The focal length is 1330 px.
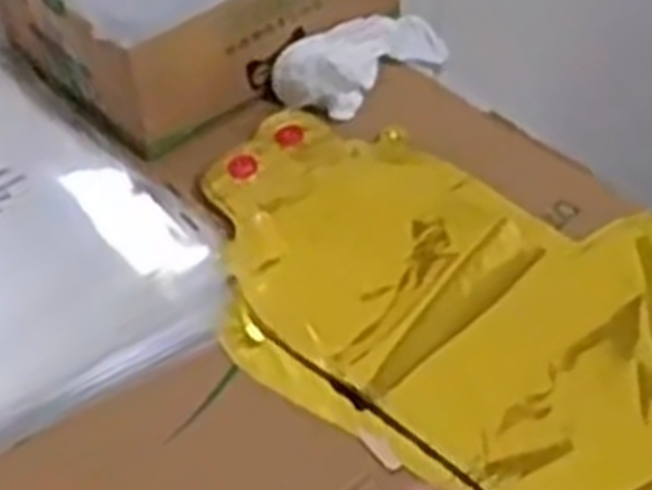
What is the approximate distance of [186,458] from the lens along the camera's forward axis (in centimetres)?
58.4

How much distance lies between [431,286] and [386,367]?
47 millimetres

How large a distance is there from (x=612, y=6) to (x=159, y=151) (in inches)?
36.66

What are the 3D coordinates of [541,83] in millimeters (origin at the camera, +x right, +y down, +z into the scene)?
(256, -191, 1582)

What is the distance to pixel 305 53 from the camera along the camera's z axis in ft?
2.319

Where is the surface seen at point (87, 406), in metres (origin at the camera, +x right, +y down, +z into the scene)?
(-0.106, 0.072, 0.602)

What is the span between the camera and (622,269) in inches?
25.11

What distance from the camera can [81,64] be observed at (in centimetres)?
70.2

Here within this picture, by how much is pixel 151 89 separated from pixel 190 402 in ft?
0.572

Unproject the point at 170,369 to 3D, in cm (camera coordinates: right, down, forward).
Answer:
(-7.0, 5.7, 61.2)

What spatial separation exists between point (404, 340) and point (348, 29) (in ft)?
0.653

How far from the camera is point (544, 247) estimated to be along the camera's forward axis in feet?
2.108

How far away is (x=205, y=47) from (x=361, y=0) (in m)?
0.105

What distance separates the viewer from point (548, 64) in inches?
61.87

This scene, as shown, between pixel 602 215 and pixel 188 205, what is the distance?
0.686ft

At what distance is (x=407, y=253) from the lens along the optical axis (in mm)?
635

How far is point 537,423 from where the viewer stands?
573 mm

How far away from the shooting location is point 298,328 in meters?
0.622
